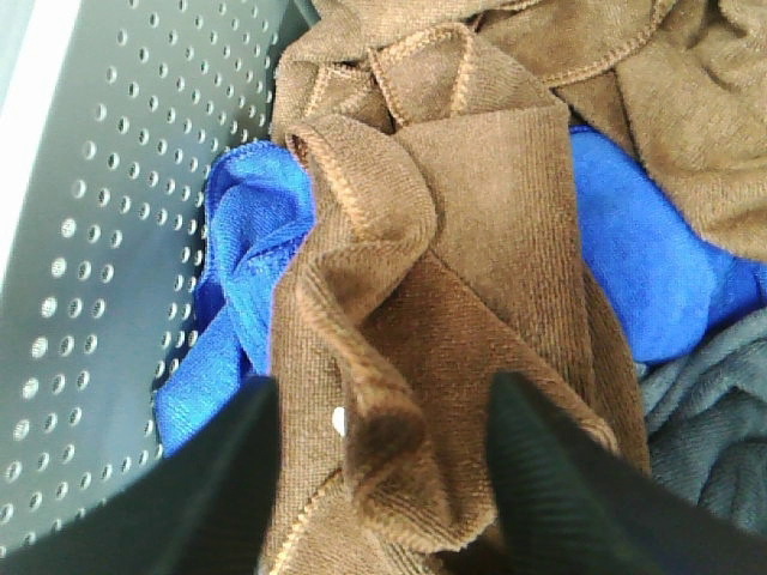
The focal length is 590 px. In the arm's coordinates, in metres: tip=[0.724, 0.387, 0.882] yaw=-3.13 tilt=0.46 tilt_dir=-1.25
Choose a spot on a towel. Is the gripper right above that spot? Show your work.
Towel: pixel (481, 241)
Where the gripper would land: (381, 416)
Offset right in the picture ~ 0.022 m
Offset up in the picture ~ 0.043 m
Picture right, in the arm's axes = (cos(yaw), sin(yaw)) = (cos(-3.13), sin(-3.13)) = (-1.000, -0.012)
Picture up, in the arm's axes = (-sin(yaw), cos(yaw)) = (0.012, -1.000)
Move = offset right * picture right + offset up * picture up = 0.022 * (-1.000, -0.012) + 0.043 * (0.012, -1.000) = (-0.021, -0.043) m
Target = tip + move = (0.724, 0.387) + (-0.021, -0.043) = (0.703, 0.344) m
Distance to move = sqrt((-0.021)**2 + (-0.043)**2) = 0.048 m
Lined up (within 0.02 m)? 0.048 >= 0.02, so no
